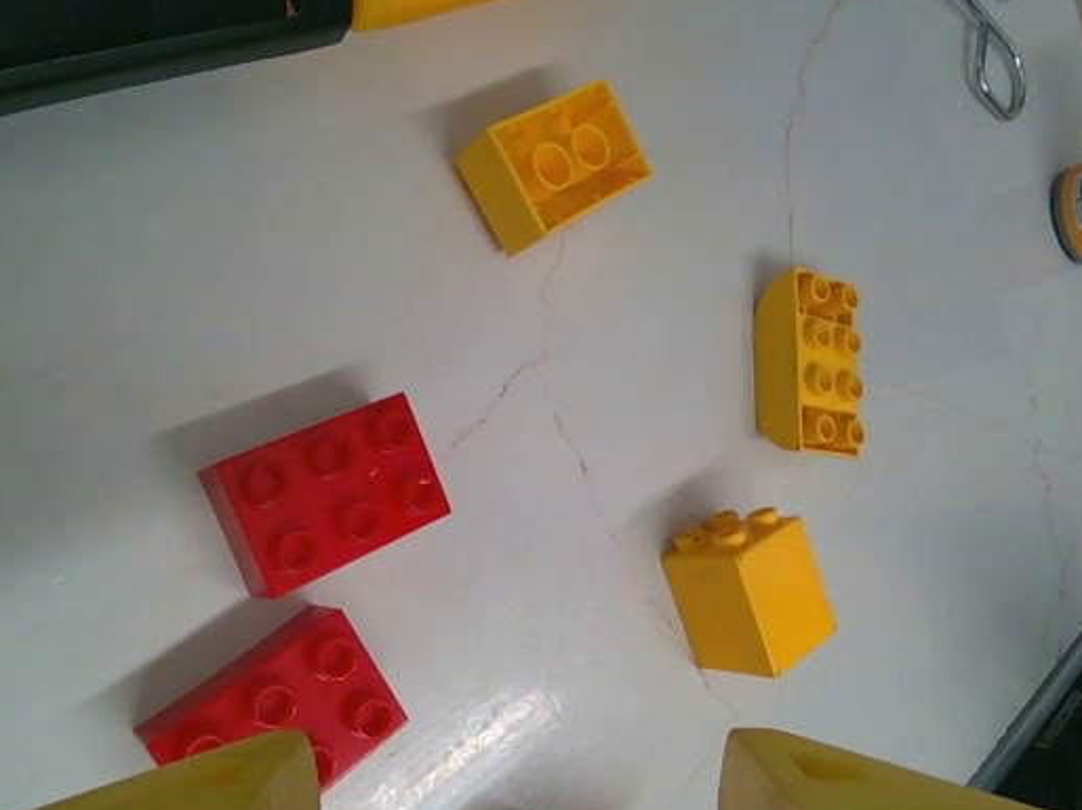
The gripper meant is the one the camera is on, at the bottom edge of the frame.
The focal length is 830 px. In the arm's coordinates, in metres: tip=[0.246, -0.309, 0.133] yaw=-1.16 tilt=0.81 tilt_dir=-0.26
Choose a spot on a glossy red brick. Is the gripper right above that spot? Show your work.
Glossy red brick: pixel (327, 493)
Going straight down, the gripper lands at: (271, 696)
Offset right in the image ≈ 0.011 m
Offset up in the image ≈ 0.043 m
Image right, in the arm's axes = (cos(yaw), sin(yaw)) = (cos(-1.16), sin(-1.16)) = (0.399, -0.917)
Image up, in the arm's axes = (-sin(yaw), cos(yaw)) = (0.917, 0.399)
Move = offset right × image right + offset up × image up = 0.011 × (0.399, -0.917) + 0.043 × (0.917, 0.399) = (0.044, 0.007) m
Target = tip + move = (0.246, -0.309) + (0.044, 0.007) = (0.290, -0.302) m
Distance to move = √(0.044² + 0.007²) = 0.045 m
Lined up (within 0.02 m)? 0.045 ≥ 0.02, so no
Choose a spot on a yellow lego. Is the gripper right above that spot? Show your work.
Yellow lego: pixel (552, 163)
Going straight down, the gripper lands at: (271, 696)
Offset right in the image ≈ 0.074 m
Offset up in the image ≈ 0.139 m
Image right, in the arm's axes = (cos(yaw), sin(yaw)) = (cos(-1.16), sin(-1.16)) = (0.399, -0.917)
Image up, in the arm's axes = (-sin(yaw), cos(yaw)) = (0.917, 0.399)
Move = offset right × image right + offset up × image up = 0.074 × (0.399, -0.917) + 0.139 × (0.917, 0.399) = (0.157, -0.012) m
Target = tip + move = (0.246, -0.309) + (0.157, -0.012) = (0.403, -0.321) m
Distance to move = √(0.157² + (-0.012)²) = 0.157 m
Lined up (within 0.02 m)? 0.157 ≥ 0.02, so no
